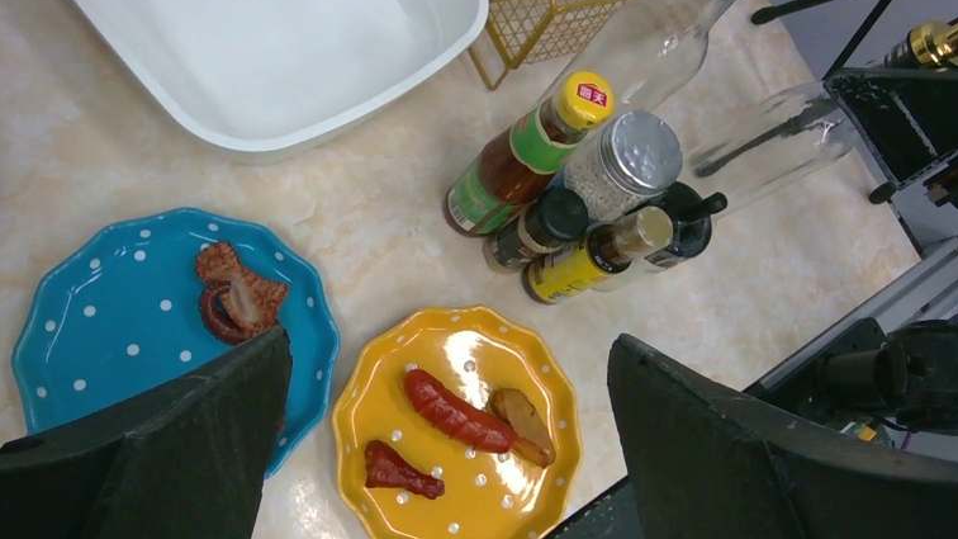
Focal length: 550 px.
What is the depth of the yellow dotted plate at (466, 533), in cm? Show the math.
Real span ≈ 18.9 cm
Edge pixels: (338, 451), (578, 431)
Span in pixels = √((578 - 338)² + (451 - 431)²) = 241 px
Depth = focal length · real span / span in pixels = 550 · 18.9 / 241 = 43.1 cm
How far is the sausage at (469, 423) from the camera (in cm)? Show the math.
Real span ≈ 9.2 cm
Edge pixels: (404, 383), (509, 449)
Span in pixels = √((509 - 404)² + (449 - 383)²) = 124 px
Depth = focal length · real span / span in pixels = 550 · 9.2 / 124 = 40.8 cm
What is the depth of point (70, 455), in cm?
6.6
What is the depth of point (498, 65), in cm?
52.6
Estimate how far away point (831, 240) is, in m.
0.611
